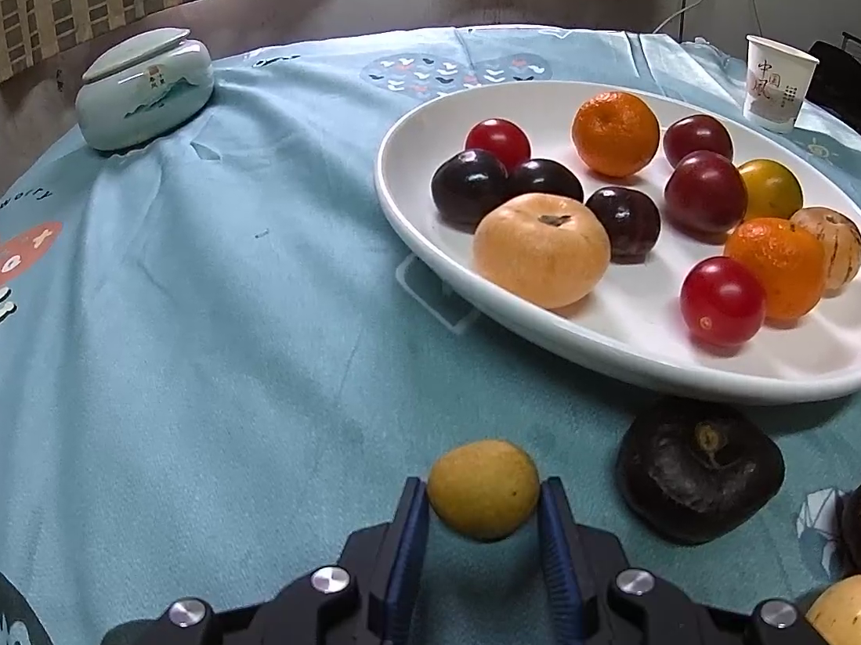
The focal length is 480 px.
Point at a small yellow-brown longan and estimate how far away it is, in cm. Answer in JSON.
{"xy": [482, 501], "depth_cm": 11.2}
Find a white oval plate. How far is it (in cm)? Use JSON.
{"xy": [638, 357], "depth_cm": 11.5}
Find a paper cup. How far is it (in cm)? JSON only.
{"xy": [779, 81], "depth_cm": 31.5}
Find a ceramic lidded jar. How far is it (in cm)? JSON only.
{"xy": [144, 85], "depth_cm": 26.6}
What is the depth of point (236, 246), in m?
0.197
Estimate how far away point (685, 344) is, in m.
0.159
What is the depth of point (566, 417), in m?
0.147
